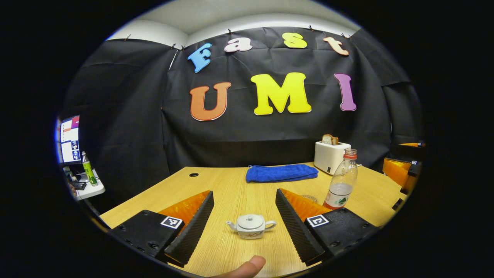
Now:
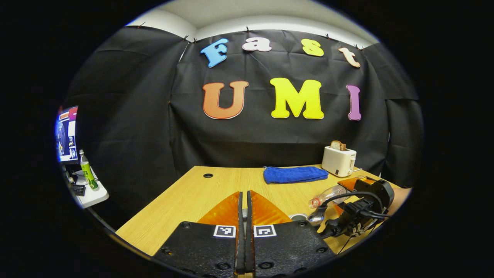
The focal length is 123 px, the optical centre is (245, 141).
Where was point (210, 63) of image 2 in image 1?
[196, 68]
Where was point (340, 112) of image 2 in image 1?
[330, 103]
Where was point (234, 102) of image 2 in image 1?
[217, 104]
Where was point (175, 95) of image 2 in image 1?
[166, 101]
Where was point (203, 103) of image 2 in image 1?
[190, 107]
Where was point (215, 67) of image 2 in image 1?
[201, 72]
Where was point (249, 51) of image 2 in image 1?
[231, 53]
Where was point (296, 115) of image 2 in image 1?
[280, 110]
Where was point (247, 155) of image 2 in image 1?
[233, 154]
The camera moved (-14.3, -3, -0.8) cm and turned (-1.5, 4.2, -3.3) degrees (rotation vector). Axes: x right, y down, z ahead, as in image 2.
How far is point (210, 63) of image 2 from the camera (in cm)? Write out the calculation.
Same point in image 1: (196, 68)
Lens distortion: too large to triangulate
Estimated depth ~ 73.8 cm
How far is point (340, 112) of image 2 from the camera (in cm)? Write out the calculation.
Same point in image 1: (330, 103)
Lens distortion: too large to triangulate
Estimated depth ~ 62.7 cm
